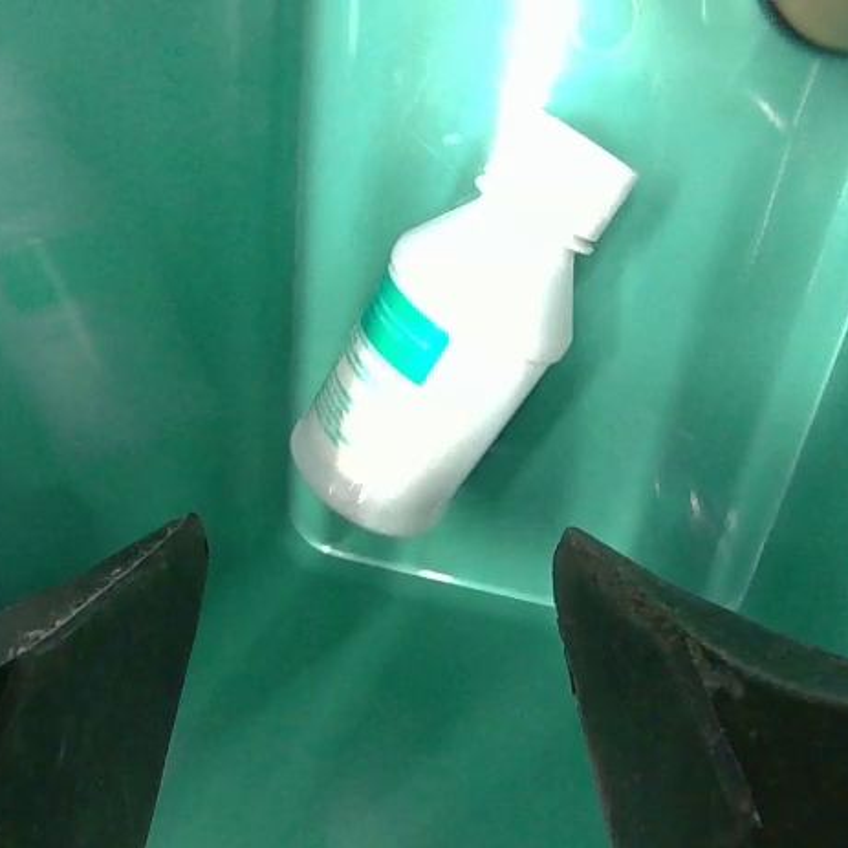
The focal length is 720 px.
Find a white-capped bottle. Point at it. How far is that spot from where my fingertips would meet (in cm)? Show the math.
Where the fingertips would meet: pixel (375, 536), depth ≈ 14.9 cm
White-capped bottle: pixel (464, 325), depth ≈ 14.9 cm
Forward = object depth - fingertip depth = 14.9 - 14.9 = 0.0 cm
Right of the fingertips ≈ 1.8 cm
Down from the fingertips ≈ -4.4 cm
Straight-line distance = √(forward² + right² + down²) = √(0.0² + 1.8² + (-4.4)²) = 4.8 cm
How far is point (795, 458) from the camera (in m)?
0.186
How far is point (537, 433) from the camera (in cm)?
20.3
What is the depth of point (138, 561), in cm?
11.7
